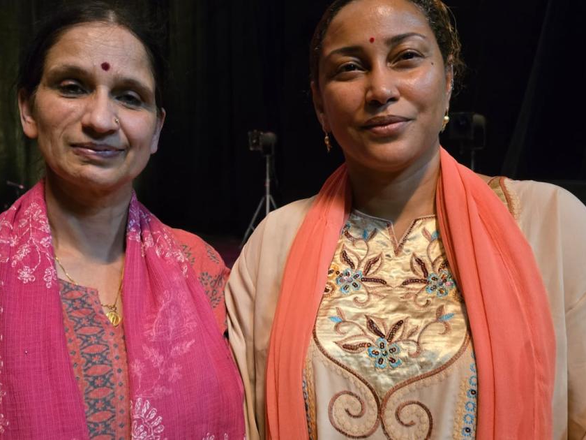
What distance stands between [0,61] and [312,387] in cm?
477

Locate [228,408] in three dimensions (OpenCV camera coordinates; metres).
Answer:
(-0.14, 0.42, 1.16)

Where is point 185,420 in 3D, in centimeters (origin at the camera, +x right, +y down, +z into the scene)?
(-23, 42, 108)

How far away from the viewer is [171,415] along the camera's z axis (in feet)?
3.45

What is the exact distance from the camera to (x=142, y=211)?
1.31 meters

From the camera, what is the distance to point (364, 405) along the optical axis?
105cm

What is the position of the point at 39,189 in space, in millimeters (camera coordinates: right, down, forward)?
(-585, -70, 1159)

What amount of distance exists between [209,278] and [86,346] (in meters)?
0.38

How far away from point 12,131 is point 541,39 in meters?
4.39

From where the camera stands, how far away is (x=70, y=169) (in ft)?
3.43

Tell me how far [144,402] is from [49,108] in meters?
0.63

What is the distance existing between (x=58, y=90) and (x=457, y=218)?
883 millimetres

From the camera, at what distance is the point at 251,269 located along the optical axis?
1294 millimetres

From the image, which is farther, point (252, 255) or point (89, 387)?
point (252, 255)

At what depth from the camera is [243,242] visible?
5.42 metres

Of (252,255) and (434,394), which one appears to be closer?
(434,394)

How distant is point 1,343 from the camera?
964 millimetres

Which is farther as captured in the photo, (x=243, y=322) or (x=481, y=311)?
(x=243, y=322)

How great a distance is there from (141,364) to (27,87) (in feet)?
2.18

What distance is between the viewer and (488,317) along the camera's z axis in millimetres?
1029

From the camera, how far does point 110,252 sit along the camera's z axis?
1208 millimetres
